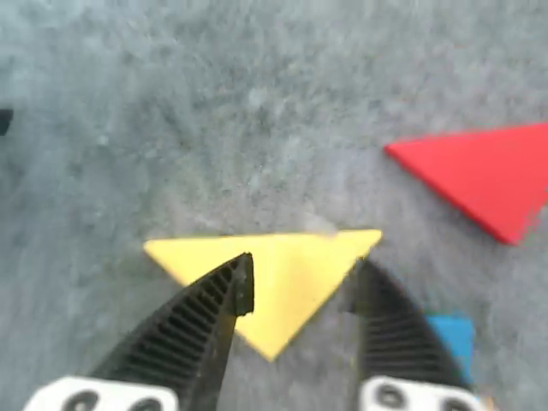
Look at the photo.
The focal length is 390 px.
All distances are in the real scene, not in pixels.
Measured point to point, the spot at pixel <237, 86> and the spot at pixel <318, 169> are 56 mm apart.
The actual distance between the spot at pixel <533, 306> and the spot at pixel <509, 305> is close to 12 mm.
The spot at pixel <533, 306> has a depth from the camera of 196 mm.
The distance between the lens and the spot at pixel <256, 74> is 188 mm.
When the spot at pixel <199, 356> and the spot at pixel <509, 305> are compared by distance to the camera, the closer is the spot at pixel <199, 356>.
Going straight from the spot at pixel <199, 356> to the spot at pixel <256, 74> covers 141 mm.
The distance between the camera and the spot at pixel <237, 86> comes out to 188 mm.
